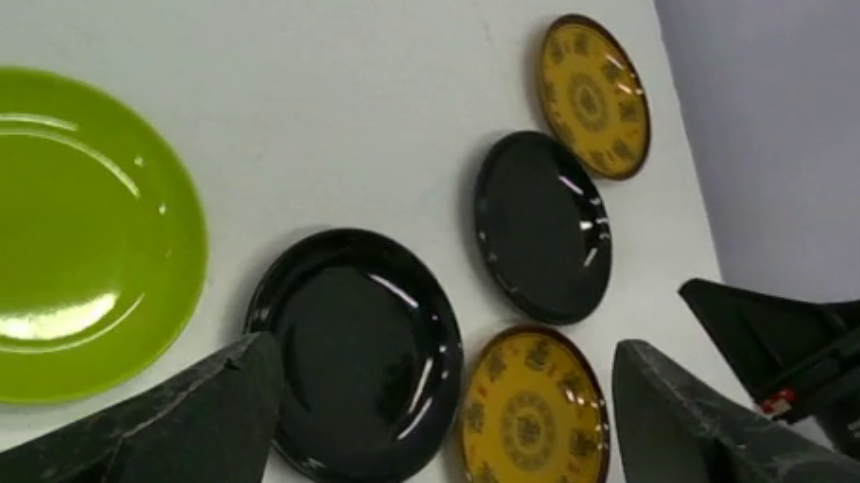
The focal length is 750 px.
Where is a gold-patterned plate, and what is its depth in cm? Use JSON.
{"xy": [535, 423], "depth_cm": 52.8}
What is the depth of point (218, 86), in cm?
41.6
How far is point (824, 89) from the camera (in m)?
0.726
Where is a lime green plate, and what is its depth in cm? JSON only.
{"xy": [42, 226], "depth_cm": 33.4}
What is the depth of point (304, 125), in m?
0.451
